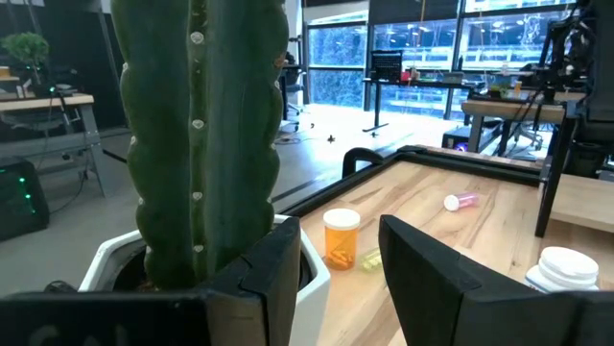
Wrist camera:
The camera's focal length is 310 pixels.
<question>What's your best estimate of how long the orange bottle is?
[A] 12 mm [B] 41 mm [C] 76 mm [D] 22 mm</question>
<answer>C</answer>
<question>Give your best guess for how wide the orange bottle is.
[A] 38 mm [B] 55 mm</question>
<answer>A</answer>
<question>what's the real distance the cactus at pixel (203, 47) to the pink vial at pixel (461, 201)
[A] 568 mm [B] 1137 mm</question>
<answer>A</answer>
